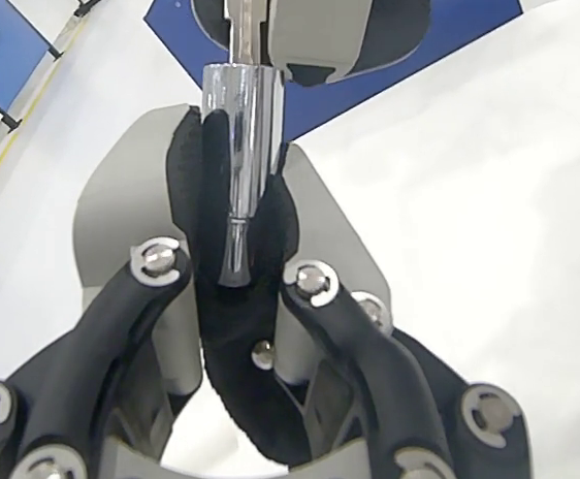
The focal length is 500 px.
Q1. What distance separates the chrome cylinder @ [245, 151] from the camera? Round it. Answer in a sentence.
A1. The distance from the camera to the chrome cylinder @ [245, 151] comes out to 11 centimetres.

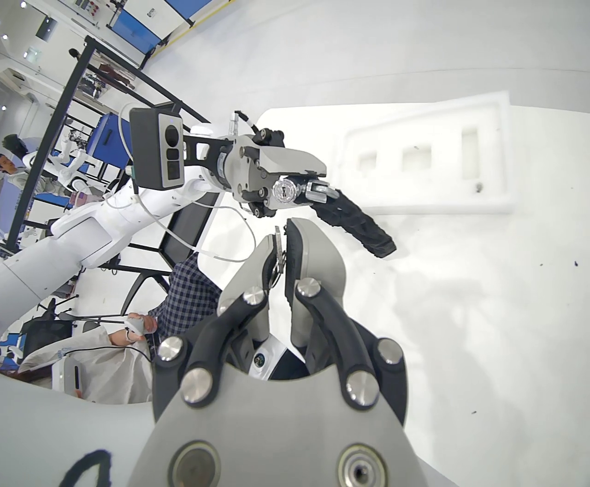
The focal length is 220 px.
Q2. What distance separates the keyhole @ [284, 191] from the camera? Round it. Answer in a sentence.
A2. The distance from the camera to the keyhole @ [284, 191] comes out to 17 centimetres.

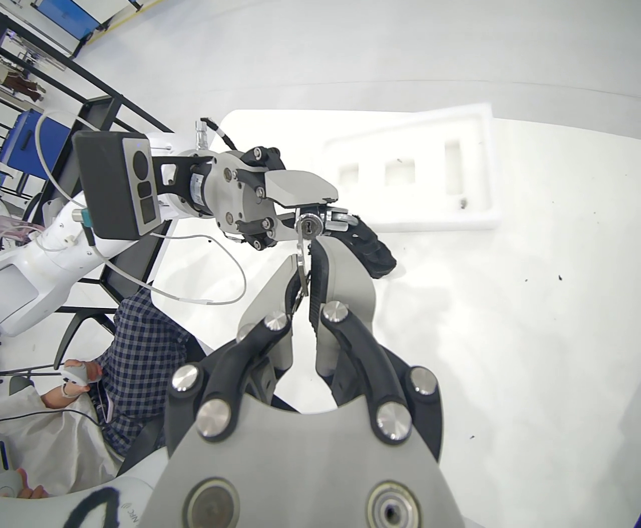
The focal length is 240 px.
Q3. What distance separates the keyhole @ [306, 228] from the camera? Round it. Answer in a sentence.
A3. The distance from the camera to the keyhole @ [306, 228] comes out to 16 centimetres.

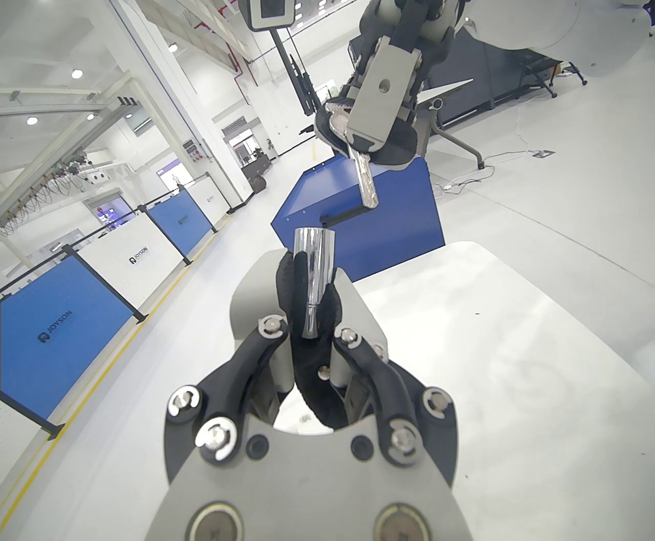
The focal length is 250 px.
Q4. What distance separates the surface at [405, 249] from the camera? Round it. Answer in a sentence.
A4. The distance from the camera to the surface at [405, 249] comes out to 65 centimetres.

